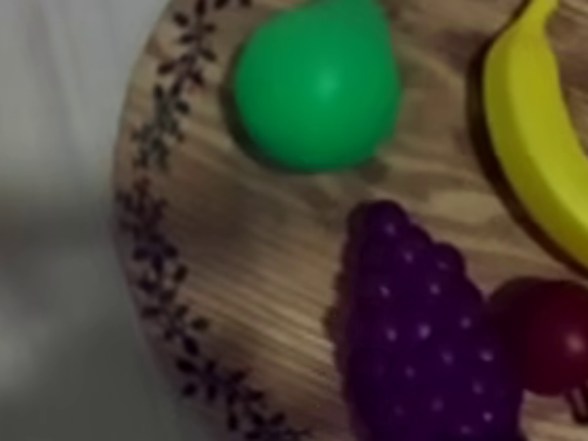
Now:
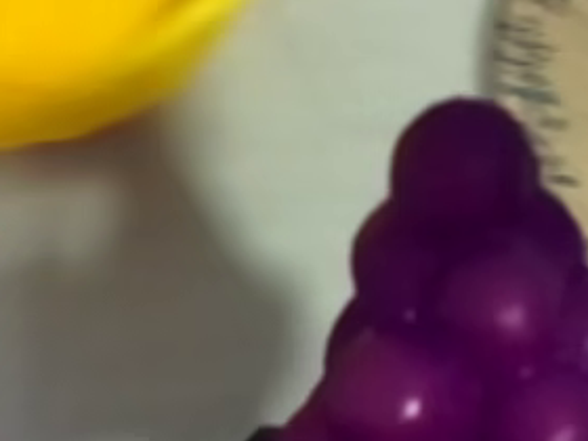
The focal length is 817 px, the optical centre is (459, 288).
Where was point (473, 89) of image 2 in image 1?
[108, 255]
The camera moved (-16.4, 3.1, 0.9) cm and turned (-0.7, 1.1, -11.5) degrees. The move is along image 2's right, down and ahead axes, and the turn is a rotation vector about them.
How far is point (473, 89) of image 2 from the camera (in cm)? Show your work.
Same point in image 1: (108, 255)
Lens distortion: too large to triangulate
Depth by eye ≈ 33.0 cm
